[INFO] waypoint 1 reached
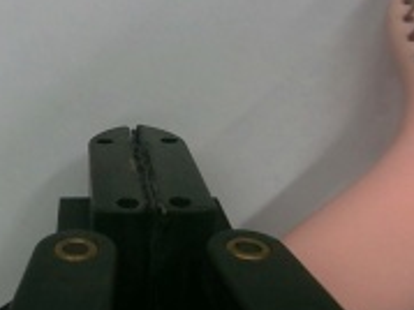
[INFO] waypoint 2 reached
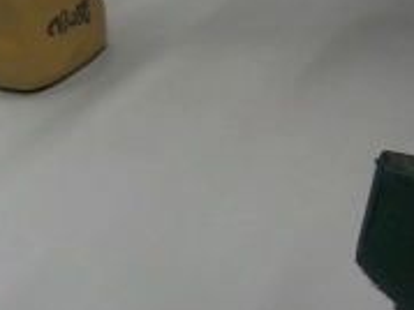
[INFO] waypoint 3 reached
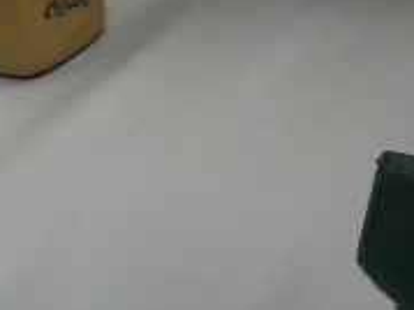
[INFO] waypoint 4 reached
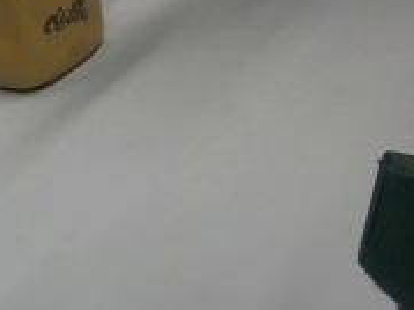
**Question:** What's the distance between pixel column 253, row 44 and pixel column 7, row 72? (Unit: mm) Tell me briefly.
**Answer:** Roughly 136 mm.

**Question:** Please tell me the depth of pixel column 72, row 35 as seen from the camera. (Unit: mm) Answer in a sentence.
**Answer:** Pixel column 72, row 35 sits about 275 mm away.

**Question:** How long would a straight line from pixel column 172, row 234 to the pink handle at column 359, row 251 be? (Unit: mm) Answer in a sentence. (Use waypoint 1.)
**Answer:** They're about 37 mm apart.

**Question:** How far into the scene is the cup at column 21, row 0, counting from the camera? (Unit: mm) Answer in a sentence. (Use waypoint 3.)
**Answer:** It's roughly 242 mm from the lens.

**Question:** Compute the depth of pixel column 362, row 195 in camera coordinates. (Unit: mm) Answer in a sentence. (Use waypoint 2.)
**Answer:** Pixel column 362, row 195 sits about 205 mm away.

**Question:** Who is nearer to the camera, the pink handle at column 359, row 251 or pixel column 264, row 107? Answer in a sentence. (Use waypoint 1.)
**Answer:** The pink handle at column 359, row 251 is the nearer one.

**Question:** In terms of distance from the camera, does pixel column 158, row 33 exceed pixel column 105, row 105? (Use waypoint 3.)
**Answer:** Yes.

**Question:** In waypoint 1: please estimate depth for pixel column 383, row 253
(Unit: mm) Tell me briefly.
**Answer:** 99 mm from the camera.

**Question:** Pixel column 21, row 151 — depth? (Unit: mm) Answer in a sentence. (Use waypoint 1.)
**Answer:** Pixel column 21, row 151 sits about 114 mm away.

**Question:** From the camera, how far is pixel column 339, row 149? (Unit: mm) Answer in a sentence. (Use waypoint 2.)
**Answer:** That's 227 mm.

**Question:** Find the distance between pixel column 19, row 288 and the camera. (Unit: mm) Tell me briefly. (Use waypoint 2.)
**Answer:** 170 mm from the camera.

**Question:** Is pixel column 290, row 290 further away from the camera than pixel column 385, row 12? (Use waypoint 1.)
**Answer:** No.

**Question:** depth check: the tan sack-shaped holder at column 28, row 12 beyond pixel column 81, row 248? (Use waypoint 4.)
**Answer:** Yes.

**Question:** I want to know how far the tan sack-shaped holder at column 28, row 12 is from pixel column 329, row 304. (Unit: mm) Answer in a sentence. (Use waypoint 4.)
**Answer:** The distance is about 195 mm.

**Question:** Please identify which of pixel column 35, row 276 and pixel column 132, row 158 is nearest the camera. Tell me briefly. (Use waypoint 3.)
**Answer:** Pixel column 35, row 276, by the look of it.

